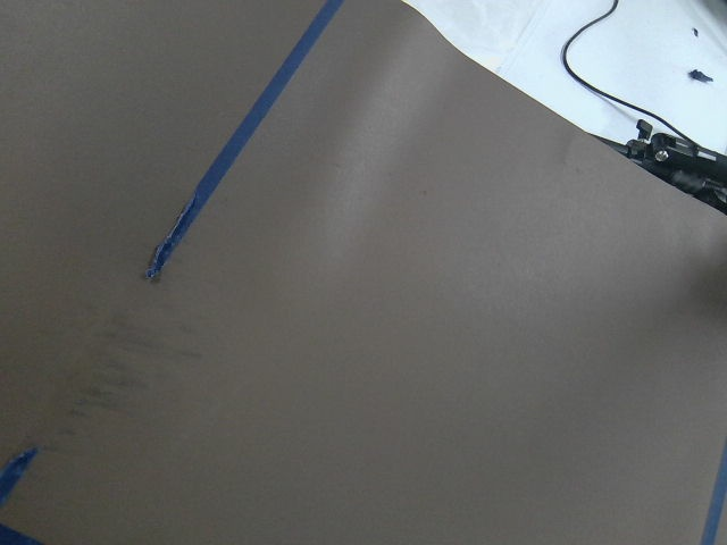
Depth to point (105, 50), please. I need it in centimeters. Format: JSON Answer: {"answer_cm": 34.2}
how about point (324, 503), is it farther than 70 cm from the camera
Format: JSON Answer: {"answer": false}
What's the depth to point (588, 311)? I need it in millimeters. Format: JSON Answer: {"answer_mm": 381}
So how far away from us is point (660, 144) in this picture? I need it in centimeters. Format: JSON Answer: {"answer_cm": 45.7}
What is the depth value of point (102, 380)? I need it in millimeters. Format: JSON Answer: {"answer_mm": 295}
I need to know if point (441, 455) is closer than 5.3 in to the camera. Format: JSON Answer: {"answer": false}
